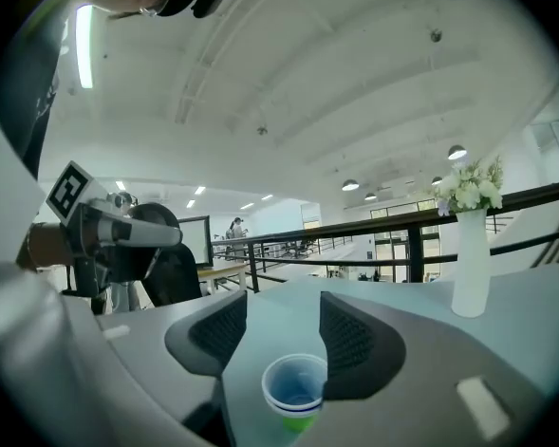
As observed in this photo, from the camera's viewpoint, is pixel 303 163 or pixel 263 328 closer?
pixel 263 328

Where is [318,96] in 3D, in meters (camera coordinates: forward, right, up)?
(2.235, 0.742, 2.514)

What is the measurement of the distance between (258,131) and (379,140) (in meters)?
3.528

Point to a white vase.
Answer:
(472, 270)

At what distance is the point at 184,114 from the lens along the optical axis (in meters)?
1.992

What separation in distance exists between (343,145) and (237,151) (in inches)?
116.75

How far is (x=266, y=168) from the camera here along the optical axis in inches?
149.59

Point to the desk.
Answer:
[529,313]

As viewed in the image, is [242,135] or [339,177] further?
[339,177]

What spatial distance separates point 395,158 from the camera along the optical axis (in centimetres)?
396.6

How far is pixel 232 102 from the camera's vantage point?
2135 mm

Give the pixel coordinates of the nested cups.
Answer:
(295, 394)

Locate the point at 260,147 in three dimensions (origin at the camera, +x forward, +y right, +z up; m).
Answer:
(3.533, -0.509, 2.001)

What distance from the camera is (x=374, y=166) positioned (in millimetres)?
4625

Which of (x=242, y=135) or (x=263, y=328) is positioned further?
(x=242, y=135)

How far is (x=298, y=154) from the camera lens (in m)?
4.253

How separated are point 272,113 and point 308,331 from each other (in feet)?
11.536

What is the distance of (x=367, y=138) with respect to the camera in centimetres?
328.7

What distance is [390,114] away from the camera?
241.1cm

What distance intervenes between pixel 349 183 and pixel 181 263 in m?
4.144
